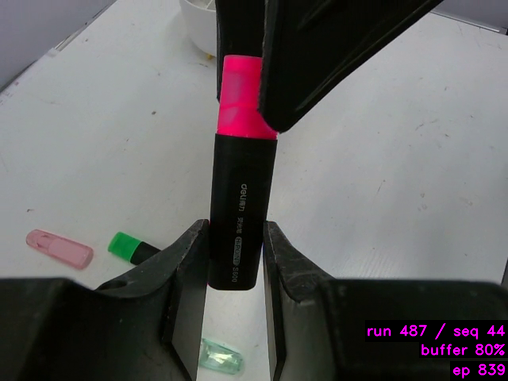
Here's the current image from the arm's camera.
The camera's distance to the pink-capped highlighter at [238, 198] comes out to 135 millimetres.
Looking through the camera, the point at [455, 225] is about 365 millimetres away.
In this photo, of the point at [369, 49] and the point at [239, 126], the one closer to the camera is the point at [369, 49].
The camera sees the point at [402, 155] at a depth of 406 millimetres.
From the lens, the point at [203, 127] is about 437 millimetres away.
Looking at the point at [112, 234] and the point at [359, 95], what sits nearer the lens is the point at [112, 234].
